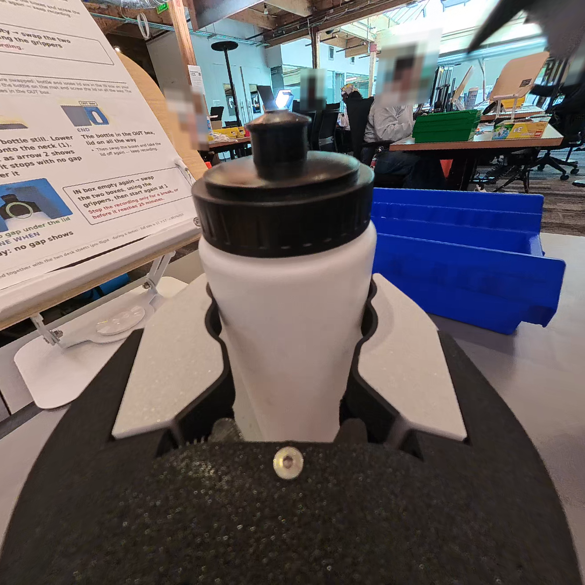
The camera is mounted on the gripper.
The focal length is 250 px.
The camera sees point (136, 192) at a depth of 10.7 in.
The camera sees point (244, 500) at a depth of 1.7 in.
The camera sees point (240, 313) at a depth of 3.5 in.
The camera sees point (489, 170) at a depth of 124.5 in.
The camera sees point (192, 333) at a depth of 3.4 in.
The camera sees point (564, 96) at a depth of 99.9 in.
